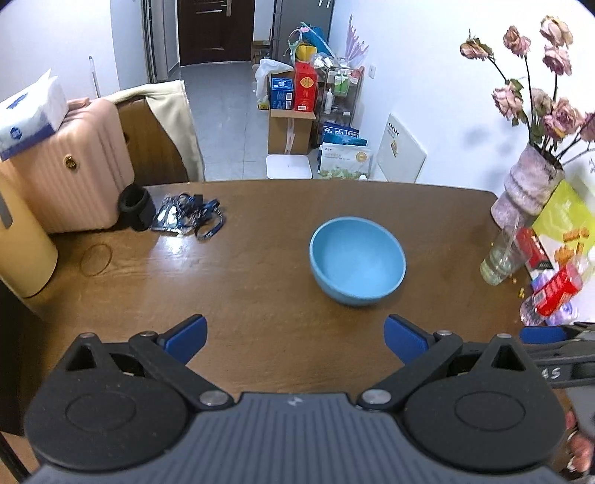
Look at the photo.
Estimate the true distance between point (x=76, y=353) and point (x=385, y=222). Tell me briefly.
About 56.1 cm, straight-line.
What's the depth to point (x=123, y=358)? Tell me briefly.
Close to 7.9 cm.
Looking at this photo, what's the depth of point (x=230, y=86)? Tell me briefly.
I'd say 294.5 cm.
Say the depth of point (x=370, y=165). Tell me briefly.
Looks like 164.5 cm.
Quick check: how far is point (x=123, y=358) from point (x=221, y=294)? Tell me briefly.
It's about 35.0 cm.
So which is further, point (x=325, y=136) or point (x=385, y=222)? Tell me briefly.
That's point (x=325, y=136).
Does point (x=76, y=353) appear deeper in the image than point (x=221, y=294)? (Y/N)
N.
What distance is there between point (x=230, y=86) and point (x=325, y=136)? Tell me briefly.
Around 204.4 cm, point to point.
